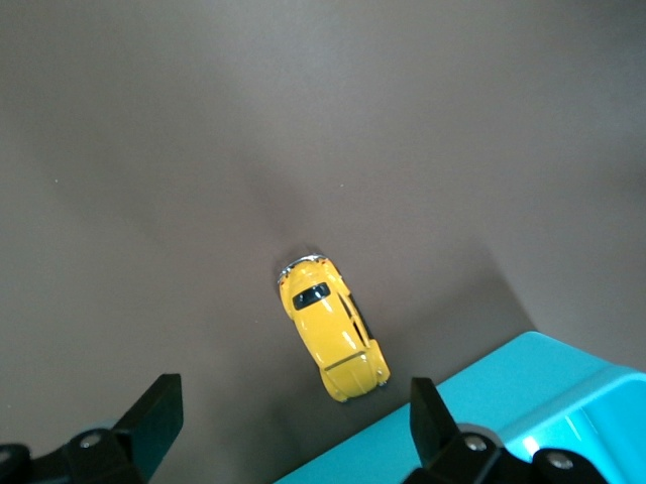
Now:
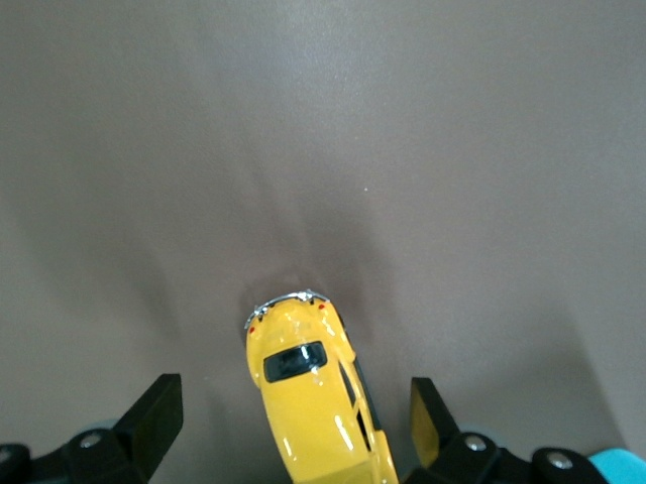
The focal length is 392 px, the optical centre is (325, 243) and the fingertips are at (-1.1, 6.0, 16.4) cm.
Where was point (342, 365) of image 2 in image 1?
[341, 296]
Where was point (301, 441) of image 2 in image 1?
[321, 341]
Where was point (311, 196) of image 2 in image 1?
[307, 194]
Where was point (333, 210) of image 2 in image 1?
[323, 201]
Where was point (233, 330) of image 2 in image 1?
[270, 287]
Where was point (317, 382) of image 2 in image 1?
[326, 306]
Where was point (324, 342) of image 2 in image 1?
[327, 282]
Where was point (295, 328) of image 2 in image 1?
[308, 277]
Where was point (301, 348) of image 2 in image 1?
[313, 288]
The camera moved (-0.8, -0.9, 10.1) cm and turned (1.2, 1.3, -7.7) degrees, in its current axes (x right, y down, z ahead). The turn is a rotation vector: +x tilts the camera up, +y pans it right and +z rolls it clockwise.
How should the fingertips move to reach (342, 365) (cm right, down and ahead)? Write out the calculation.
In image 1: (341, 296)
Lens distortion: small
Corrected for the turn = (341, 296) rotated by (-1.2, -1.3, 7.7) degrees = (324, 305)
Disparity in y = 305 - 365 = -60 px
Pixels from centre = 305 - 243 = 62 px
Depth = (focal length * move down - pixels from centre * move ahead) / disparity = (392 * (-0.9) - 62 * 10.1) / (-60) = (-352.8 - 626.2) / (-60) = -979 / (-60) = 16.3 cm
Right of the camera = (x - centre x) * depth / focal length = (342 - 325) * 16.3 / 392 = 0.7 cm
Down from the camera = (y - centre y) * depth / focal length = (365 - 243) * 16.3 / 392 = 5.1 cm
From the fingertips = (right, down, depth) - fingertips = (0.7, 5.1, 16.3) - (-1.1, 6.0, 16.4) = (1.8, -0.9, -0.1) cm
Between the fingers? yes
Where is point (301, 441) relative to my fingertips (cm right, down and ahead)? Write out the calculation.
In image 1: (321, 341)
Lens distortion: small
Corrected for the turn = (321, 341) rotated by (-1.2, -1.3, 7.7) degrees = (298, 348)
Disparity in y = 348 - 441 = -93 px
Pixels from centre = 348 - 243 = 105 px
Depth = (focal length * move down - pixels from centre * move ahead) / disparity = (392 * (-0.9) - 105 * 10.1) / (-93) = (-352.8 - 1060.5) / (-93) = -1413.3 / (-93) = 15.2 cm
Right of the camera = (x - centre x) * depth / focal length = (301 - 325) * 15.2 / 392 = -0.9 cm
Down from the camera = (y - centre y) * depth / focal length = (441 - 243) * 15.2 / 392 = 7.7 cm
From the fingertips = (right, down, depth) - fingertips = (-0.9, 7.7, 15.2) - (-1.1, 6.0, 16.4) = (0.2, 1.7, -1.2) cm
Between the fingers? maybe
